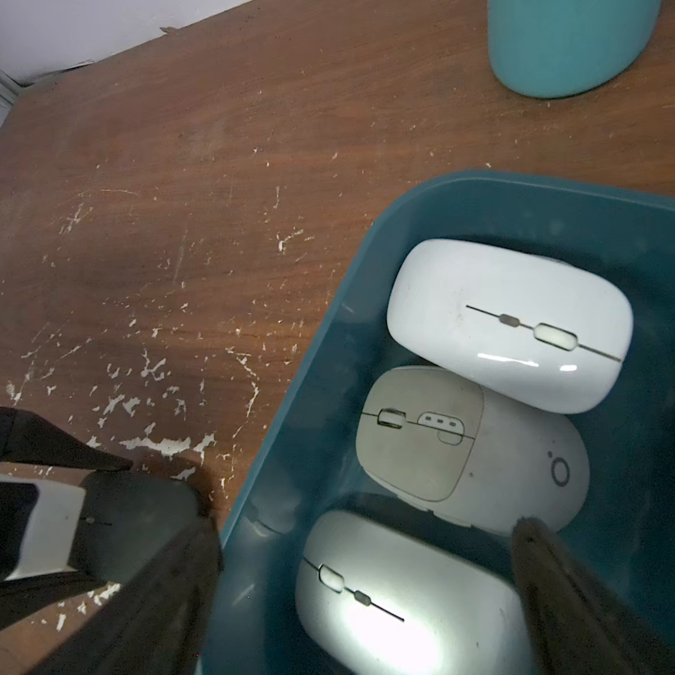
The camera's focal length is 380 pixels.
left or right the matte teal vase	Right
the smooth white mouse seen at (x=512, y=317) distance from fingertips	11 cm
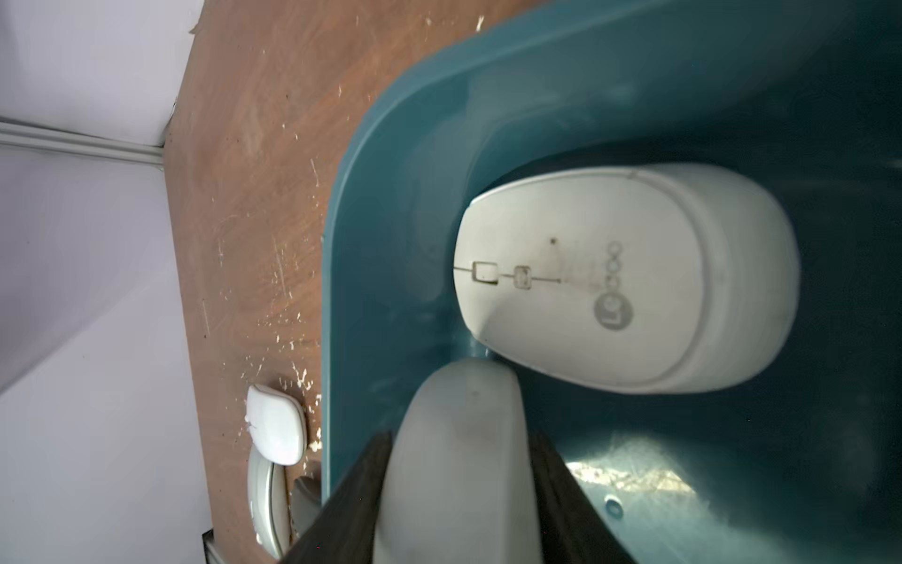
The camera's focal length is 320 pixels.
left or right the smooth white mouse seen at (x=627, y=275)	Right
